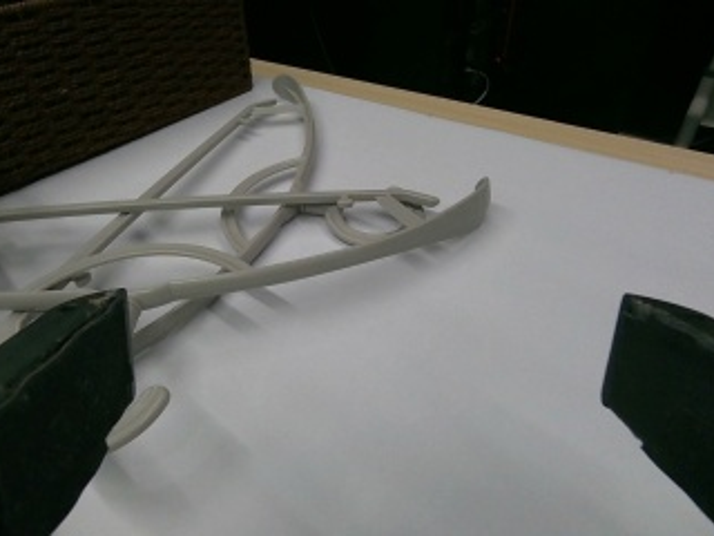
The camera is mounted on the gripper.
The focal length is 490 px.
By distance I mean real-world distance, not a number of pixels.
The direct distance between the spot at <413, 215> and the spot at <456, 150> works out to 113 mm.
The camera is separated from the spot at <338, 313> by 258 mm.
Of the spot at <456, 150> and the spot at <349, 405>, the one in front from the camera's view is the spot at <349, 405>.
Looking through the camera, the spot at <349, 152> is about 401 mm away.
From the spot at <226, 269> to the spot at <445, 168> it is 190 mm.
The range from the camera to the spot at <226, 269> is 276 mm.
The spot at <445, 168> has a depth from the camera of 376 mm.
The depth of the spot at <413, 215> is 313 mm.
